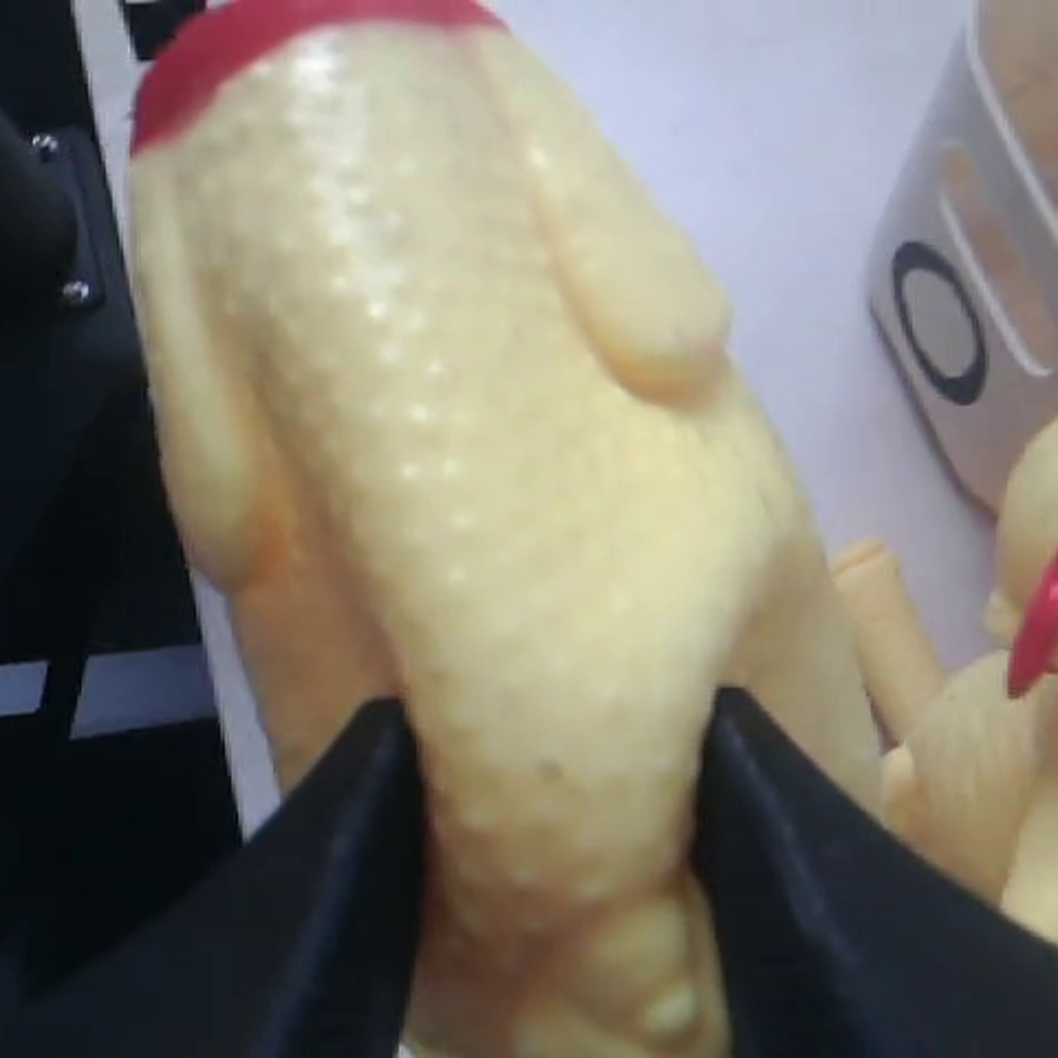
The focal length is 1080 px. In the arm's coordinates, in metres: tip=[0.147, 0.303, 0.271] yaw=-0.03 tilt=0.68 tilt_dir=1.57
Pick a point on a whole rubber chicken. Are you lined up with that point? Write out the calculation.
Whole rubber chicken: pixel (483, 483)
Where the gripper would land, going straight down: (559, 789)
Error right in the image: about -0.008 m
Error up in the image: about 0.027 m
Image right, in the arm's axes = (cos(yaw), sin(yaw)) = (cos(-0.03), sin(-0.03)) = (1.000, -0.030)
Image up, in the arm's axes = (-sin(yaw), cos(yaw)) = (0.030, 1.000)
Move = error right * image right + error up * image up = -0.008 * (1.000, -0.030) + 0.027 * (0.030, 1.000) = (-0.007, 0.027) m
Target = tip + move = (0.147, 0.303) + (-0.007, 0.027) = (0.140, 0.330) m
Distance to move = sqrt((-0.007)^2 + 0.027^2) = 0.028 m
Lined up (within 0.02 m)? 0.028 >= 0.02, so no
